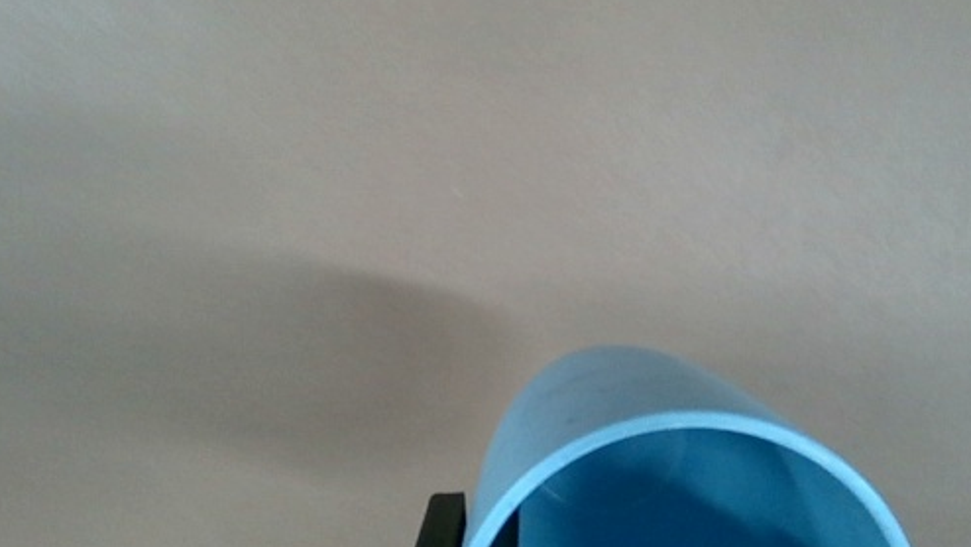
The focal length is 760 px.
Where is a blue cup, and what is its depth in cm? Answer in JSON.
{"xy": [655, 481], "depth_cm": 23.0}
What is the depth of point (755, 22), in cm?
28.8
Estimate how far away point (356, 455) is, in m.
0.30
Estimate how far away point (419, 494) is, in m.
0.30
